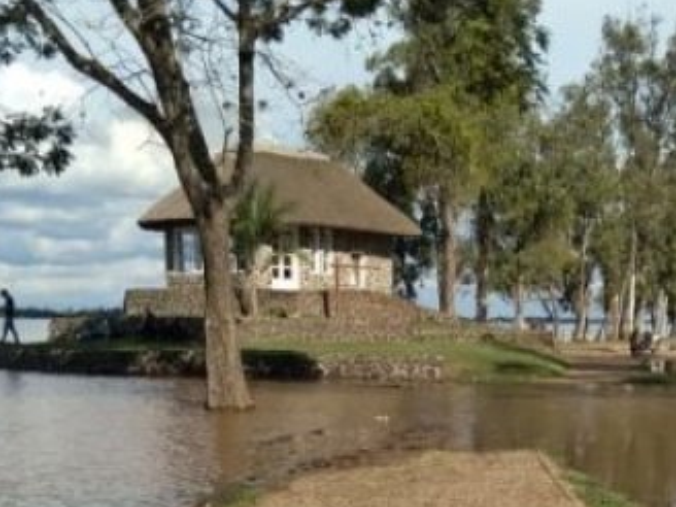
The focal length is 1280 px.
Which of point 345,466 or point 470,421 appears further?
point 470,421

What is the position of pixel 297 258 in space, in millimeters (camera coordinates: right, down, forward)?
(-1545, 201, 49612)

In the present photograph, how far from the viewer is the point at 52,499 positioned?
1482cm

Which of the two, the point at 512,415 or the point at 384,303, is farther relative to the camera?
the point at 384,303

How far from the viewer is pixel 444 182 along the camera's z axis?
51.4 m

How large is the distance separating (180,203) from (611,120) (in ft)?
88.6

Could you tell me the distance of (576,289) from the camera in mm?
69281

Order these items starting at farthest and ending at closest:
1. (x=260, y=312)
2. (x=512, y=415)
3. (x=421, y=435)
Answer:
(x=260, y=312) > (x=512, y=415) > (x=421, y=435)

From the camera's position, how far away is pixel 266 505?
13.1m

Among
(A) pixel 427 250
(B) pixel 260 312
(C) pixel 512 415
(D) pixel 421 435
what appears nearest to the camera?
(D) pixel 421 435

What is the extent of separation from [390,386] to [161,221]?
2004 cm

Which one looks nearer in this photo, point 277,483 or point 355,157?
point 277,483

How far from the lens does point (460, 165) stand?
4947 centimetres

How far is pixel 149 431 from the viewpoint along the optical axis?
850 inches

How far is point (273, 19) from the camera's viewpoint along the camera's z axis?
22.4 m

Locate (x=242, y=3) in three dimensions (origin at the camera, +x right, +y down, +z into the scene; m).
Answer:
(-1.65, -4.33, 22.29)

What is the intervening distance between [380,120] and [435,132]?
9.25ft

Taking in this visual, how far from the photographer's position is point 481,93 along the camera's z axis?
25.3 metres

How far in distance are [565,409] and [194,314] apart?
20.5 metres

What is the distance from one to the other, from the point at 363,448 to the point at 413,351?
17769 mm

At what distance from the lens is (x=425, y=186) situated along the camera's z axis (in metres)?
55.0

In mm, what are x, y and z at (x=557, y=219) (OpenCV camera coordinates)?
(10189, -1581, 58904)

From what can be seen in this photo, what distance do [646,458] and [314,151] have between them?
36.4m
